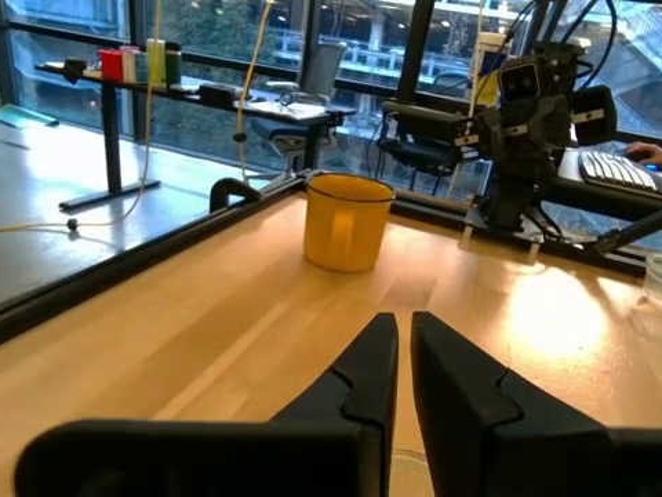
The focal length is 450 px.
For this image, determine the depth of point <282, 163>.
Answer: The depth is 3.509 m.
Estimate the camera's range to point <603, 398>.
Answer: Roughly 0.388 m from the viewpoint.
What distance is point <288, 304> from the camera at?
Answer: Close to 0.459 m.
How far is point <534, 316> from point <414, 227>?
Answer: roughly 0.272 m
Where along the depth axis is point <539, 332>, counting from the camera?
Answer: 0.479 m.
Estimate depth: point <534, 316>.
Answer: Roughly 0.511 m from the viewpoint.
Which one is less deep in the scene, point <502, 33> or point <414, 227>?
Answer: Point <414, 227> is closer to the camera.
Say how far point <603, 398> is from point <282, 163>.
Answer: 3.281 m
